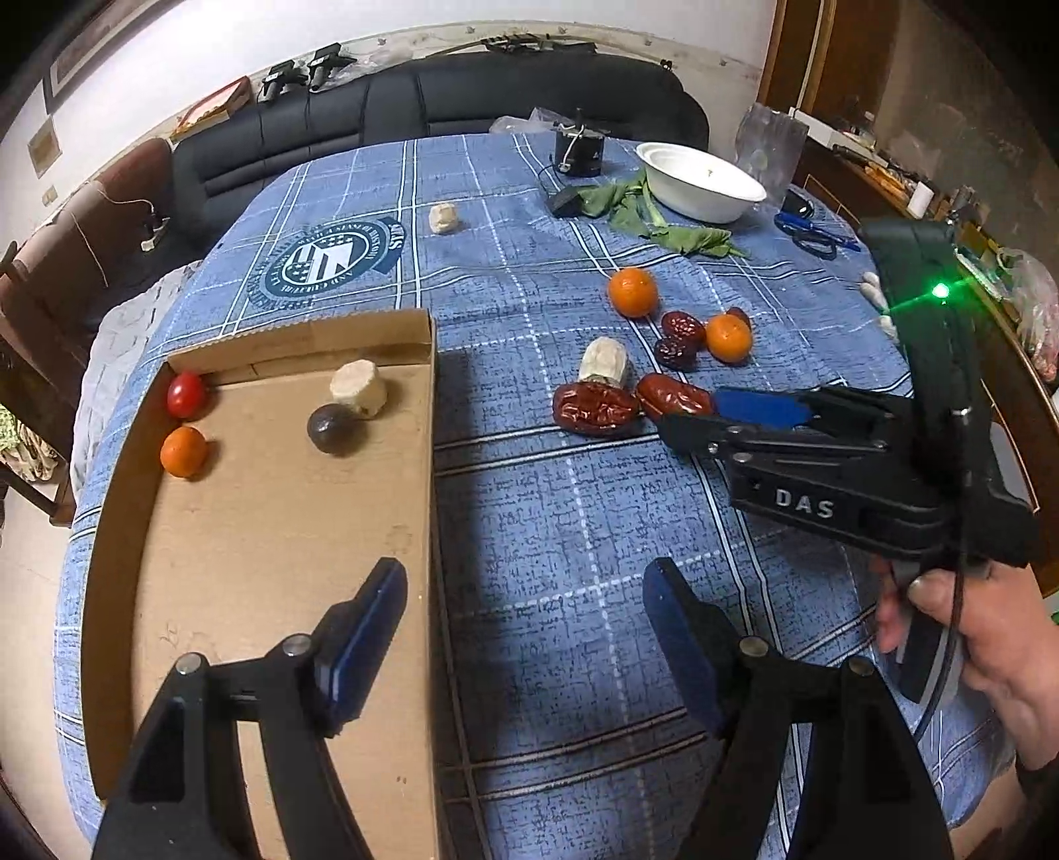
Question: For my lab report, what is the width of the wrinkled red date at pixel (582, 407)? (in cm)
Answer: Close to 2.7 centimeters.

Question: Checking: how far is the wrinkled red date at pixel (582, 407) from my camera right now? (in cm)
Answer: The depth is 19.8 centimeters.

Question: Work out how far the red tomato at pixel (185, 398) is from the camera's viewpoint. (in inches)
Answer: That's 7.6 inches.

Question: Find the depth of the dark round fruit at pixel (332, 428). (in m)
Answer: About 0.186 meters from the camera.

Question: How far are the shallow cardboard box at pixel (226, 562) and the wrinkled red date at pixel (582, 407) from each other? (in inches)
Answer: About 7.9 inches, straight-line.

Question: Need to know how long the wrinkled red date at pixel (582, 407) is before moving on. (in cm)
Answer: Probably 4.5 centimeters.

